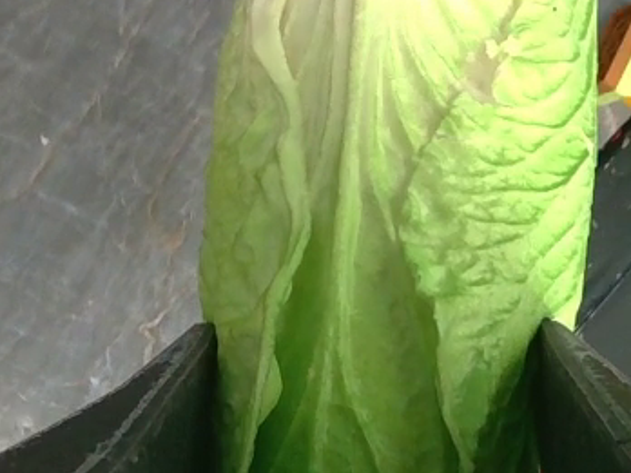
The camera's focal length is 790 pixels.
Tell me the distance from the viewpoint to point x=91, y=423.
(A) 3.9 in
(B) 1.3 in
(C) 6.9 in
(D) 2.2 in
A
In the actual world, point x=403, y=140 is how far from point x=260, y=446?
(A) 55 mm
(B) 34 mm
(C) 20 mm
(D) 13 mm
A
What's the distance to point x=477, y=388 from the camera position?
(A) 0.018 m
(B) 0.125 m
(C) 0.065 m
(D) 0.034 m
B
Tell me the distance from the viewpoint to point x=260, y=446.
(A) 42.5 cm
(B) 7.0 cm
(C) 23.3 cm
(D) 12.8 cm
D
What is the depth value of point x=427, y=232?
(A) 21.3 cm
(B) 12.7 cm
B
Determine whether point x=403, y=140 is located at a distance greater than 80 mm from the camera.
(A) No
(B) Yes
B
